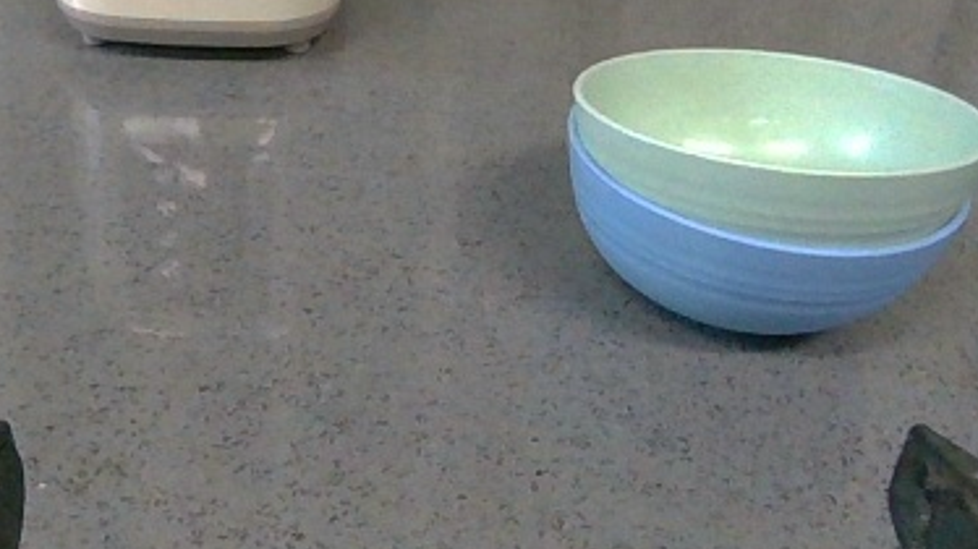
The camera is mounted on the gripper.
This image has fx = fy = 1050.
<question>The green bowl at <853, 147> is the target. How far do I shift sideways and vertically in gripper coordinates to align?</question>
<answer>0.182 m right and 0.095 m down</answer>
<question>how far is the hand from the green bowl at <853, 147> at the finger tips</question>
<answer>approx. 0.347 m</answer>
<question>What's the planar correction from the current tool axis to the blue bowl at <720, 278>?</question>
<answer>0.106 m right and 0.101 m down</answer>
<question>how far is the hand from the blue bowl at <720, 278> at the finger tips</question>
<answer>approx. 0.244 m</answer>
